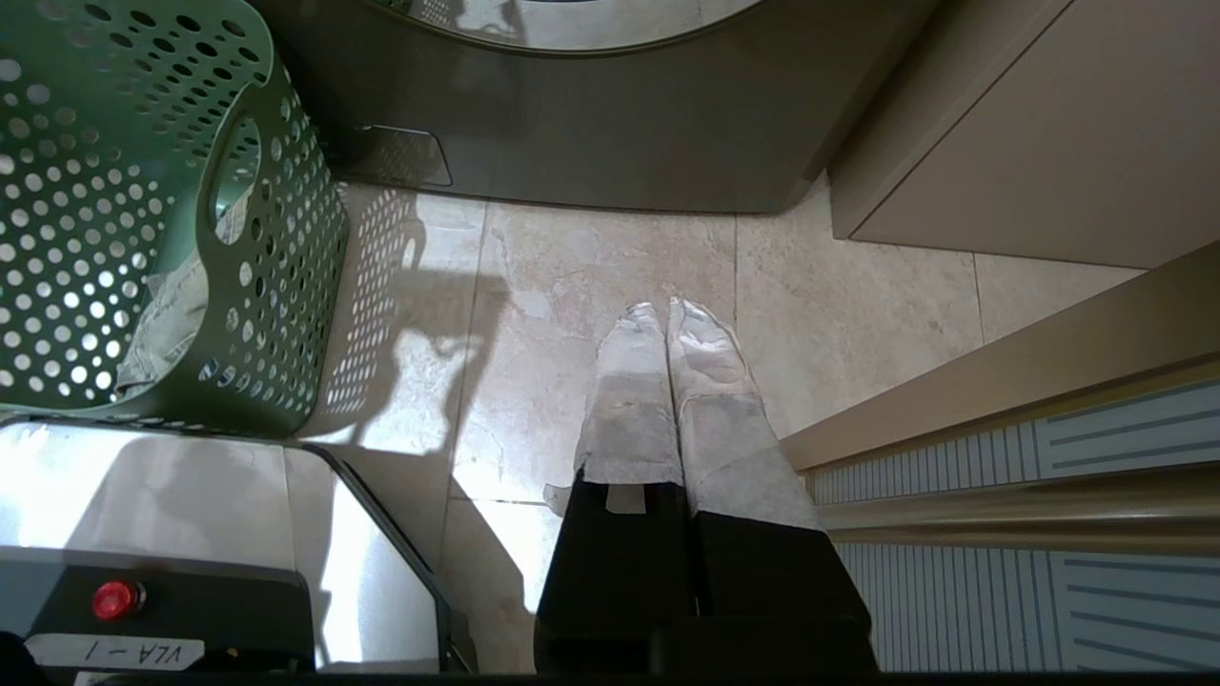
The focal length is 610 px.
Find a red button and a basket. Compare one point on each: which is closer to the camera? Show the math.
Red button: pixel (115, 600), depth: about 44.8 cm
Basket: pixel (115, 239), depth: about 67.7 cm
Comparison: 44.8 < 67.7
Answer: red button
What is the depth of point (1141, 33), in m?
0.47
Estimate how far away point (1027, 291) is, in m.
0.83
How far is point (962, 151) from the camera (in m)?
0.62
